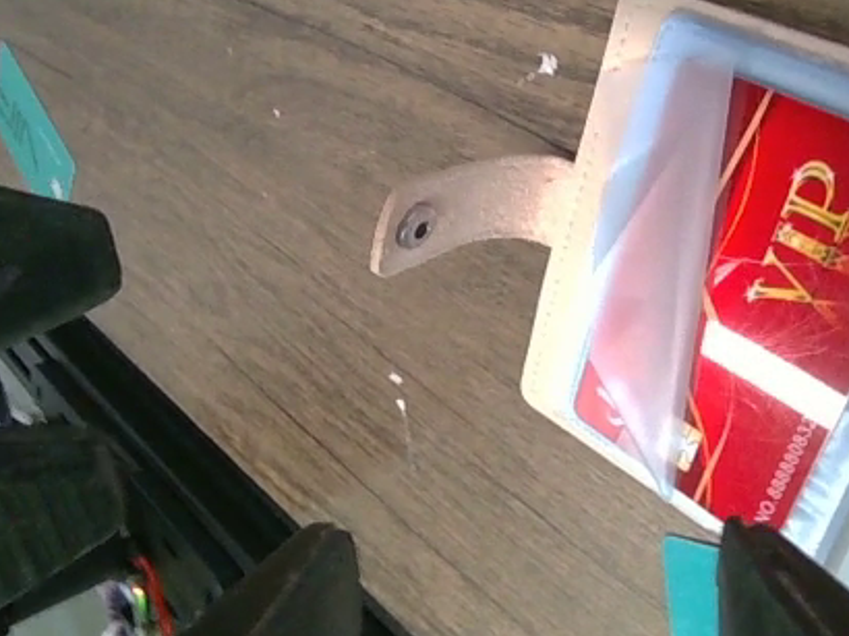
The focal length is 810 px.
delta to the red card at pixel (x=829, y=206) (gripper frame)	right: 2.0 inches, up: 0.9 inches and forward: 2.4 inches
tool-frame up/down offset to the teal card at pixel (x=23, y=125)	down: 1.1 inches
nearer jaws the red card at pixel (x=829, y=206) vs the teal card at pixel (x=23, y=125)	the red card
